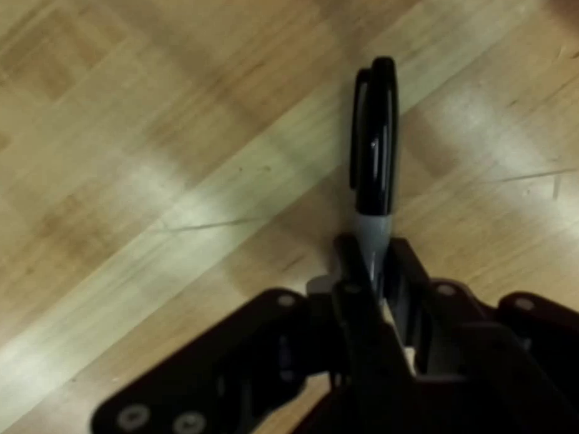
Operator: How far off is the black marker at (376, 138) from whoever took this picture? Tell me briefly.
Robot: About 14.8cm.
Operator: Quick one: depth of the point at (55, 70)? Answer in a sentence.
Robot: I'd say 16.3cm.
Operator: Could you estimate how far the point at (110, 382) is from the camera? Answer in a sentence.
Robot: It's about 19.5cm away.
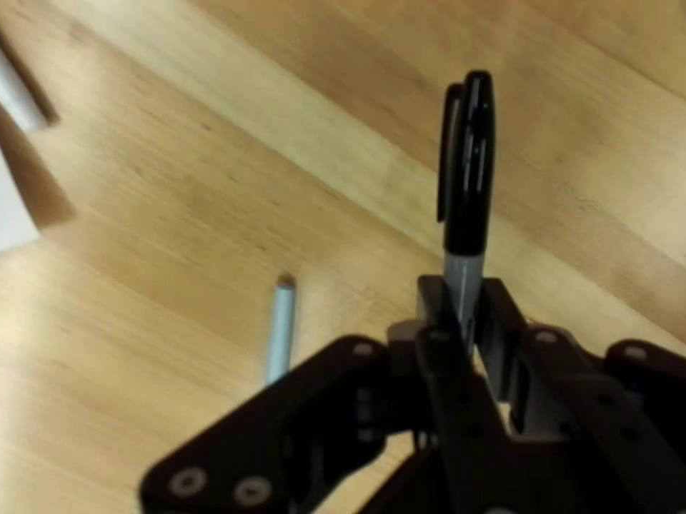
Operator: How far off is the point at (36, 451) from whoever took this picture? Tell me briefly.
Robot: About 23.8cm.
Operator: Quick one: depth of the black marker at (471, 164)? Answer in a sentence.
Robot: I'd say 14.2cm.
Operator: Could you estimate how far the point at (35, 103) is from the camera? Answer in a sentence.
Robot: It's about 18.7cm away.
